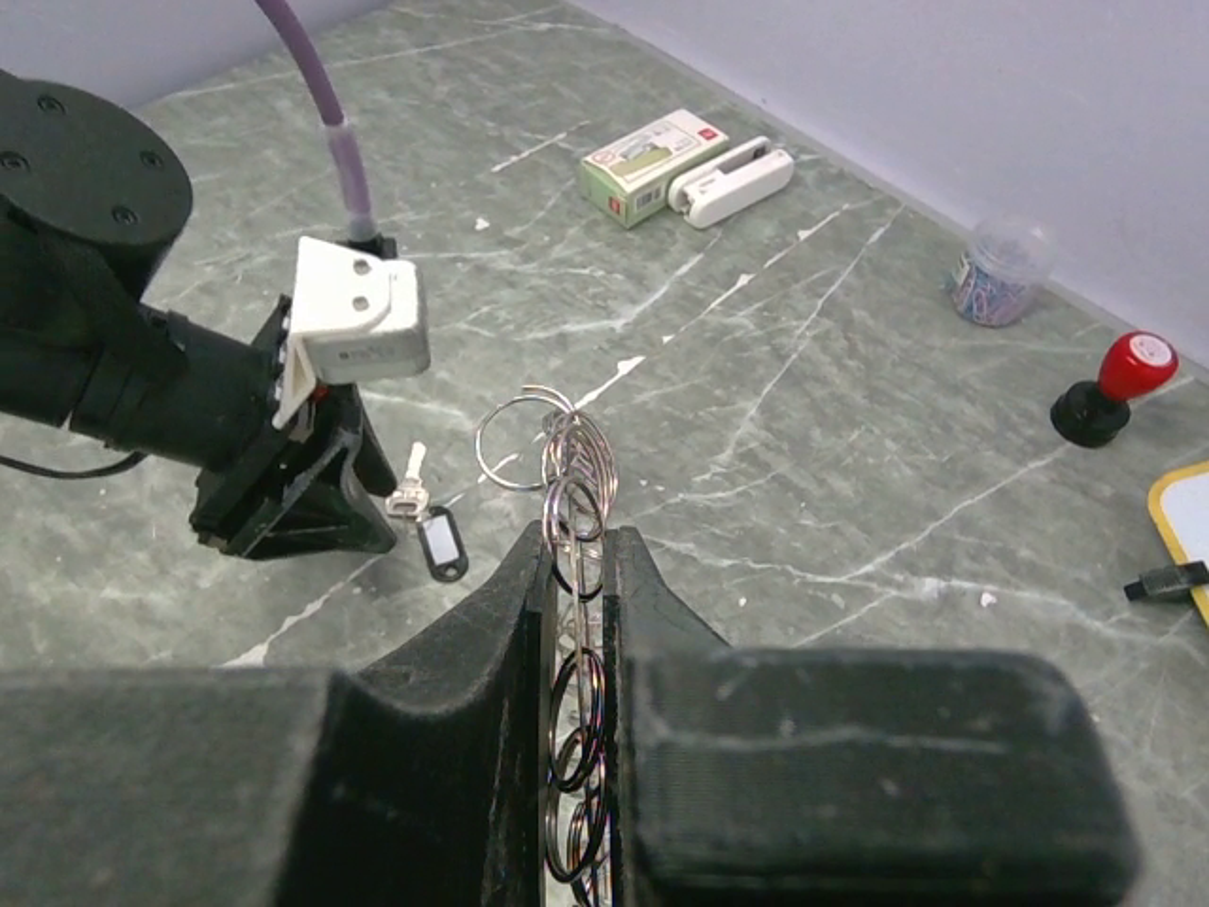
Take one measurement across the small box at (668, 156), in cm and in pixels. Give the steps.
Physical size ≈ 11.7 cm
Edge pixels: (592, 202), (715, 128)
Size in the image = √((715 − 592)² + (202 − 128)²) = 144 px
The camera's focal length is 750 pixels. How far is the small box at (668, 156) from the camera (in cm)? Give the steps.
Distance = focal length × physical size ÷ size in the image = 750 × 11.7 ÷ 144 = 60.9 cm
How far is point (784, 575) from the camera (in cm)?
42.6
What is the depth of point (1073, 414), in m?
0.474
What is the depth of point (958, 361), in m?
0.514
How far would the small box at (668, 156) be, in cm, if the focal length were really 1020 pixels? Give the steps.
Distance = focal length × physical size ÷ size in the image = 1020 × 11.7 ÷ 144 = 82.9 cm
